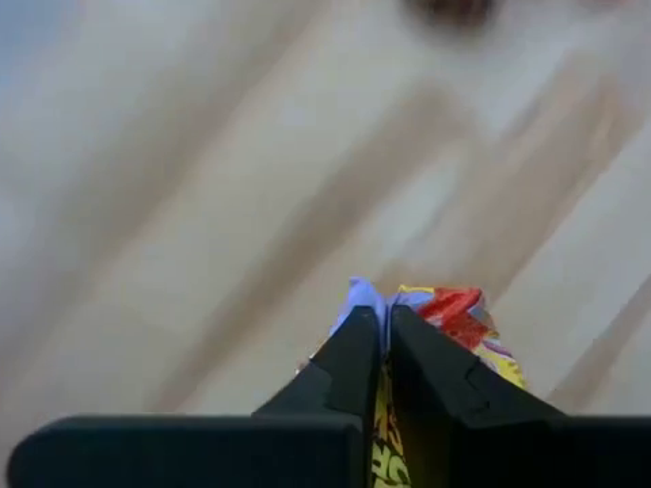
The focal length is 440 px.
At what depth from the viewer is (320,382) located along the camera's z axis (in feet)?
0.220

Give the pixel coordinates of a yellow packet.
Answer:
(455, 332)

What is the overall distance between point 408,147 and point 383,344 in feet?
0.380

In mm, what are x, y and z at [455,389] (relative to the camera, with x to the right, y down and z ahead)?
(19, 22, 64)

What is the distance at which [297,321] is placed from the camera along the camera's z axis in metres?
0.190

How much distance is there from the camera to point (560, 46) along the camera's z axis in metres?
0.182

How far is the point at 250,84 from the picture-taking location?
0.621ft

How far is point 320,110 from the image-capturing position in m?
0.188

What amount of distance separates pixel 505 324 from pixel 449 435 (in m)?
0.139

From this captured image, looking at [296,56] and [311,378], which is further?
[296,56]

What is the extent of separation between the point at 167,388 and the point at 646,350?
8.19 inches

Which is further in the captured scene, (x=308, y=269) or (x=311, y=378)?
(x=308, y=269)

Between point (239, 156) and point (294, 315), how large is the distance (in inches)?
2.84

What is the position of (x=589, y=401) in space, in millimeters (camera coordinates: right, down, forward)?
(114, 68, 183)

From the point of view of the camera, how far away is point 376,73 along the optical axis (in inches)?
7.34

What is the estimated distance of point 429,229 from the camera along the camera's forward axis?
18.6 centimetres

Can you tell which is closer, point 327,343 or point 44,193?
point 327,343

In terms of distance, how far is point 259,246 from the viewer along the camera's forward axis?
0.190m
